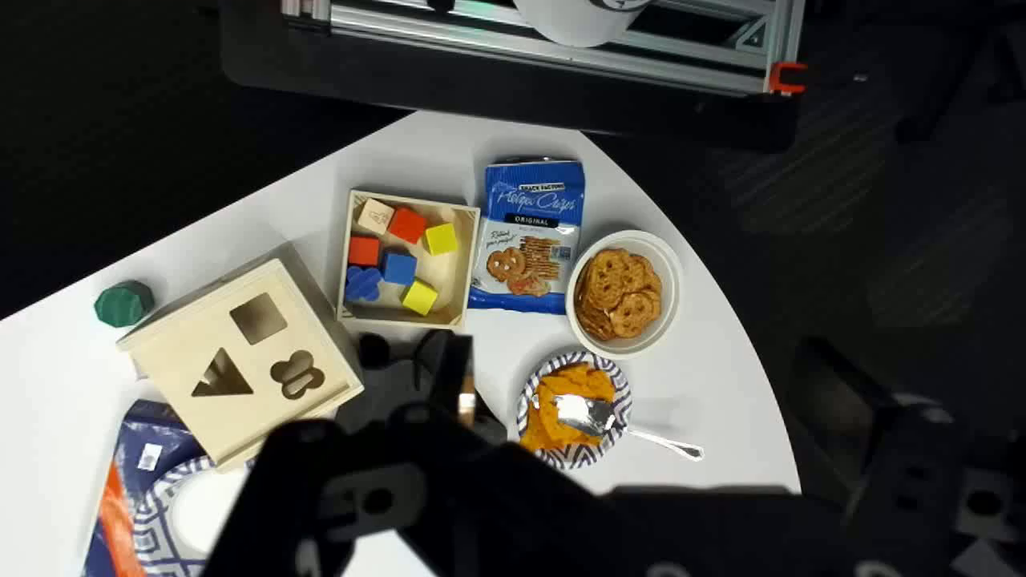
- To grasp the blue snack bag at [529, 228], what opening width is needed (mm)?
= 119
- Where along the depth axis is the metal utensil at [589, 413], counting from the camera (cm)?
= 74.2
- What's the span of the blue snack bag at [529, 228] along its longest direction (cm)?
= 17.3
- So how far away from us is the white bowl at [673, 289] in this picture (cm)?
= 71.6
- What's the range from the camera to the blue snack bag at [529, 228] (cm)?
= 67.4
